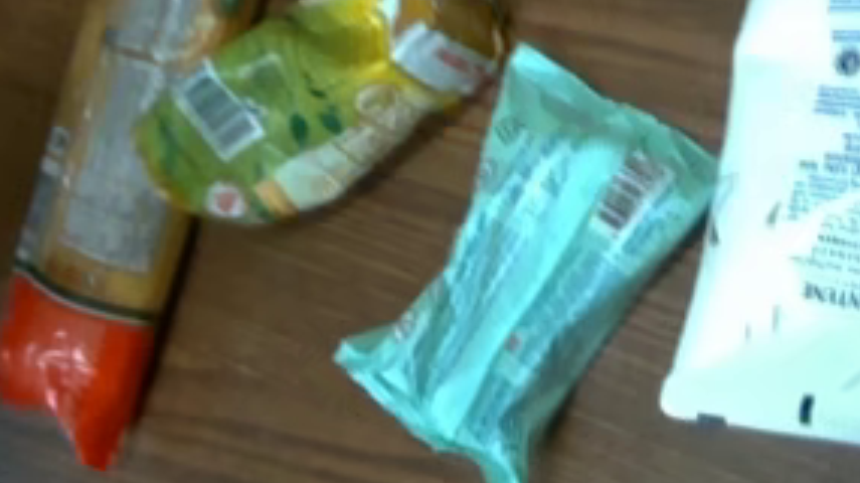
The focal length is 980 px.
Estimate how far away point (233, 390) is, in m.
0.39
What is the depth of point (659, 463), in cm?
30.4
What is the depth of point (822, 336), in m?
0.26
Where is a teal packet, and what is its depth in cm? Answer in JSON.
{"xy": [595, 176], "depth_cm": 30.3}
